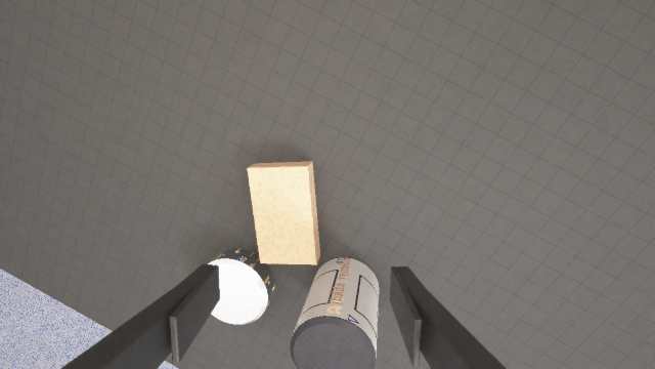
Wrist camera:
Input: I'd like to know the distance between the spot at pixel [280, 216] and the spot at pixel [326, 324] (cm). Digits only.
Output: 12.1
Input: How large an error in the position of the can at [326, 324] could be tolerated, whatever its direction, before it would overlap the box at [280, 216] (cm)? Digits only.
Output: 0.9
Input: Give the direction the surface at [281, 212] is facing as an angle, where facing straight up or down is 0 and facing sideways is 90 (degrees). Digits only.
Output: 0
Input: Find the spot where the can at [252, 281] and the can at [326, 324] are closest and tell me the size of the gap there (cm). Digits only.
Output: 4.7
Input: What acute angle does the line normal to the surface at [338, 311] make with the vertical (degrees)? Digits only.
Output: 90
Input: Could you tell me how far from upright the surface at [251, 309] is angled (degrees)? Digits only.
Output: 90
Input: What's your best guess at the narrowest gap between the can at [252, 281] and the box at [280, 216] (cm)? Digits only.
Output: 0.6
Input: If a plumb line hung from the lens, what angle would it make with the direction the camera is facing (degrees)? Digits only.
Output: 19
